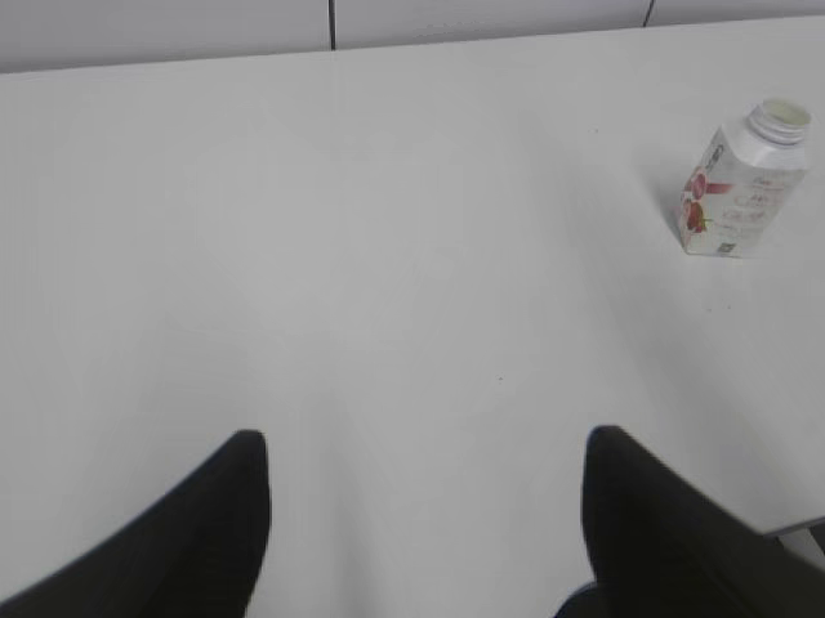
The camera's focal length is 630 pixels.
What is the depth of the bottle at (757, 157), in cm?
39.5
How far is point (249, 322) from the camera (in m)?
0.40
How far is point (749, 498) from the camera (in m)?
0.34
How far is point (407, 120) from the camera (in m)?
0.55
